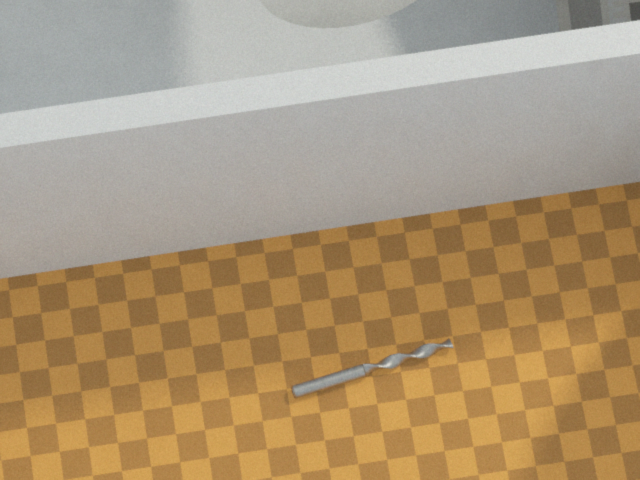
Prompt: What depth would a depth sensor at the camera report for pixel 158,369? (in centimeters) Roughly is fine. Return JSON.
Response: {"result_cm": 85}

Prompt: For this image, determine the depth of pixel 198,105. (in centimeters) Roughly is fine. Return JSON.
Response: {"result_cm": 75}

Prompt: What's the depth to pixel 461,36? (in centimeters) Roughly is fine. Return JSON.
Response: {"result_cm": 89}

